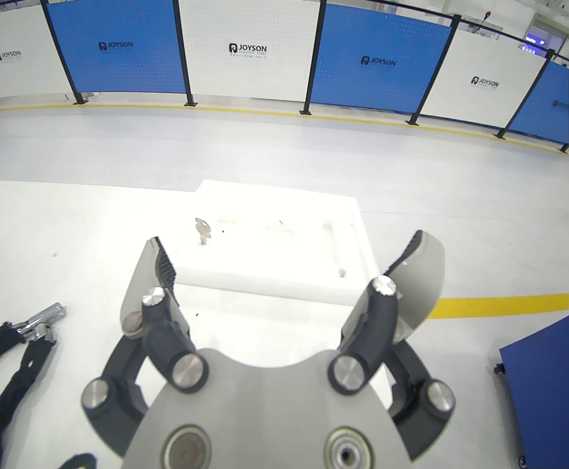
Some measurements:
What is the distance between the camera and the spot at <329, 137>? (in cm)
215.4 cm

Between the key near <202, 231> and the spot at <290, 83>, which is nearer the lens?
The key near <202, 231>

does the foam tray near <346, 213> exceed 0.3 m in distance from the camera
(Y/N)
Y

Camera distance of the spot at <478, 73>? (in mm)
2193 mm

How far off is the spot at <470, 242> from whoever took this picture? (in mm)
1235 mm

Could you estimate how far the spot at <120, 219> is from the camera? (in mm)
383 mm

